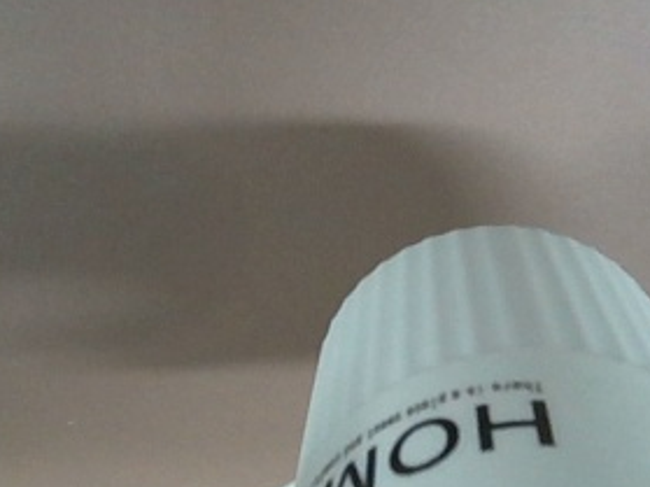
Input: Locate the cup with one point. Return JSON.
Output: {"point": [532, 474]}
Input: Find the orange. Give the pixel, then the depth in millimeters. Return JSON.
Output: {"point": null, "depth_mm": null}
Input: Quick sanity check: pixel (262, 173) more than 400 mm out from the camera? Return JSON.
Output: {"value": false}
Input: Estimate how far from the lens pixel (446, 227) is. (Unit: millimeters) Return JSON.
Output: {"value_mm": 273}
